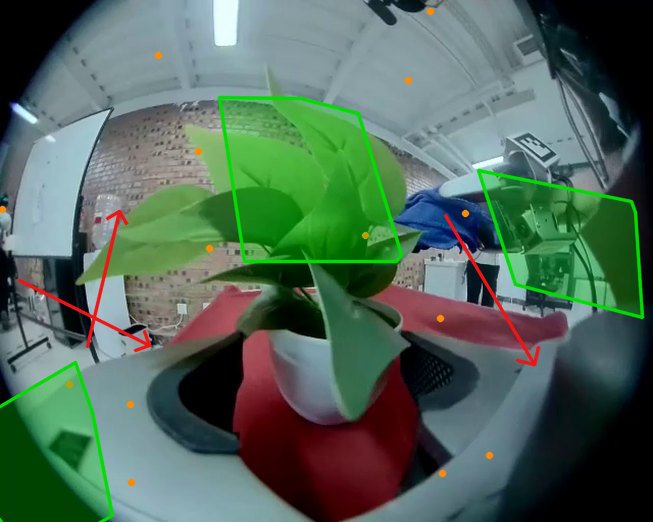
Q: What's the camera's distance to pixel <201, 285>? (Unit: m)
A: 1.27 m
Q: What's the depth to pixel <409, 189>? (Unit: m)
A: 2.39 m
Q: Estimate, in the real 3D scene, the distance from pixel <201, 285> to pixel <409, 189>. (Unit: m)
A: 3.25 m
